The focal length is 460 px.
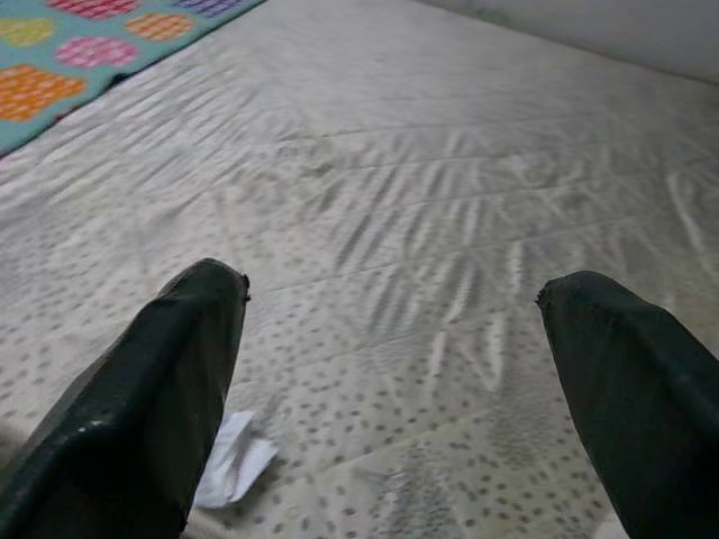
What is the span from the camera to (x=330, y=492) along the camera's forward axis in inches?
15.07

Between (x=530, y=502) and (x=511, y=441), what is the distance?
53 millimetres

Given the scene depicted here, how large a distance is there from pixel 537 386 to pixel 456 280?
15.6 cm

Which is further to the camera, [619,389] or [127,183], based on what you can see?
[127,183]

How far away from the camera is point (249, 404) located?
424 millimetres

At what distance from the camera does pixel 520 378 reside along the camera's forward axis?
1.595 feet

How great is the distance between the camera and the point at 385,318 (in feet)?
1.69

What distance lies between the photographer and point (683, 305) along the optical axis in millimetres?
608

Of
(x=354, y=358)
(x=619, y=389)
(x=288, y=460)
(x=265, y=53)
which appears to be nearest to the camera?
(x=619, y=389)

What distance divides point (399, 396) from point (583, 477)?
184mm

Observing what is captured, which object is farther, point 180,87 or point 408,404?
point 180,87

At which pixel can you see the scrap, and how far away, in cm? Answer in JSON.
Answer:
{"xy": [236, 472], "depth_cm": 35.7}

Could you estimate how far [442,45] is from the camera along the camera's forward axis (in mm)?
1082

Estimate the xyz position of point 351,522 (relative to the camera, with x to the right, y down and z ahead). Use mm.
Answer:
(-5, 208, 369)

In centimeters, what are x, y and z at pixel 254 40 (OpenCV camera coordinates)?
(-21.6, -47.0, 95.5)

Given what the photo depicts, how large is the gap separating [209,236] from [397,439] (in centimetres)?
32.6

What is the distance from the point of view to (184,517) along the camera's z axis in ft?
0.24

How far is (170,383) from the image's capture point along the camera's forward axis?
0.206 ft
